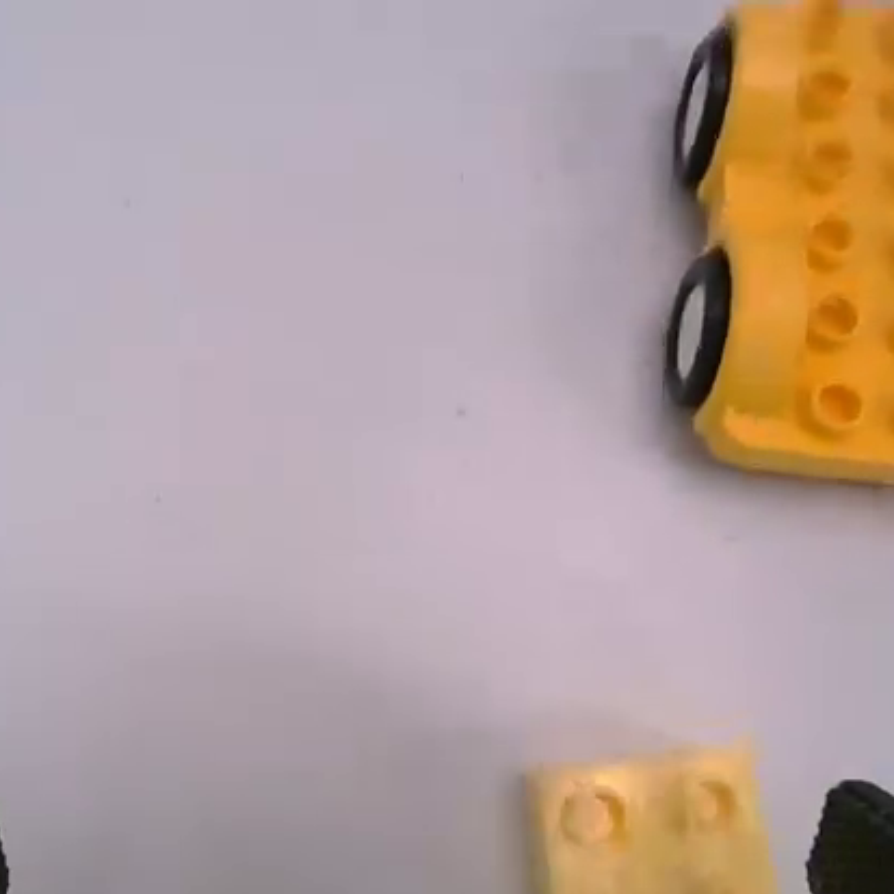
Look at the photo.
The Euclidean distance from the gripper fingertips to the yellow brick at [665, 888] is 4.6 centimeters.
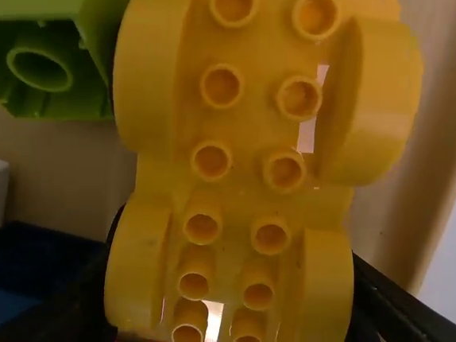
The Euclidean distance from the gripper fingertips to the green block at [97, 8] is 7.6 centimeters.
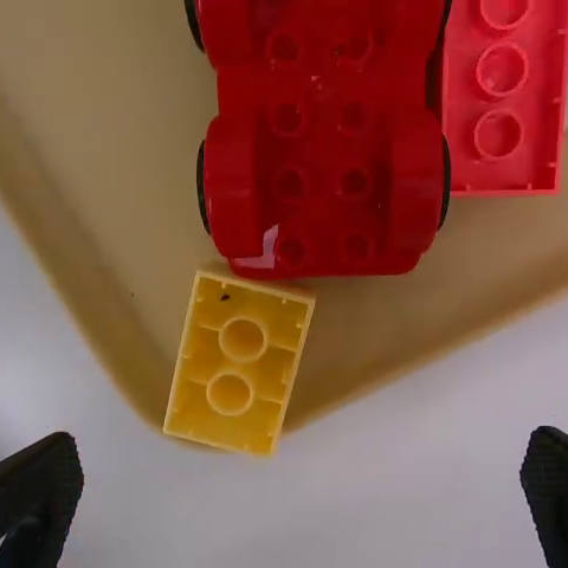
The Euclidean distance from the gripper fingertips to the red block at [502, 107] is 9.7 centimeters.
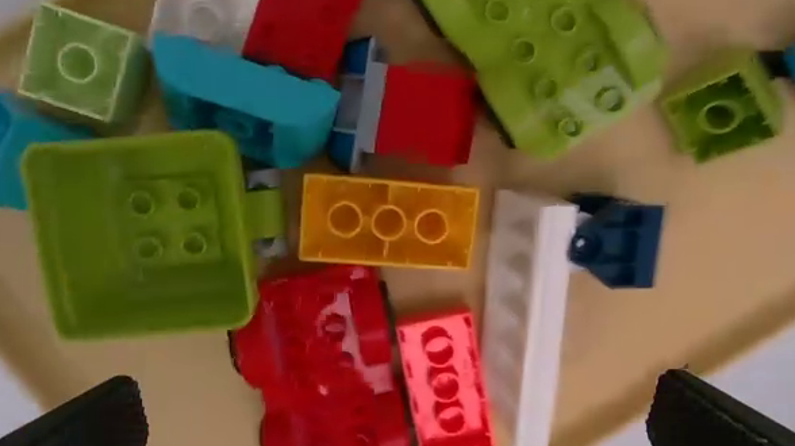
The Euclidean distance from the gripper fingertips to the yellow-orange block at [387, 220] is 10.3 centimeters.
